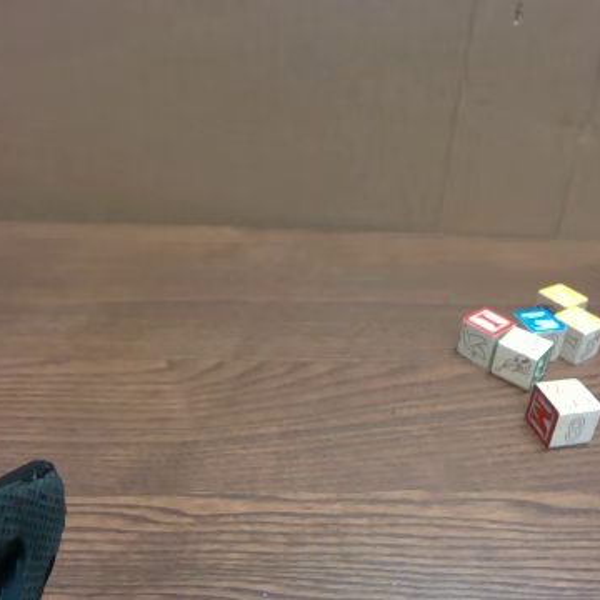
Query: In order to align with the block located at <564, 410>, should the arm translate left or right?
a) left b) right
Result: b)
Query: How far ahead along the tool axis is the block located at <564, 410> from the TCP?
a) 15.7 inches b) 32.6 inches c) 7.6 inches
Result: c)
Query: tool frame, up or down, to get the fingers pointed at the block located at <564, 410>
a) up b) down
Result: b)
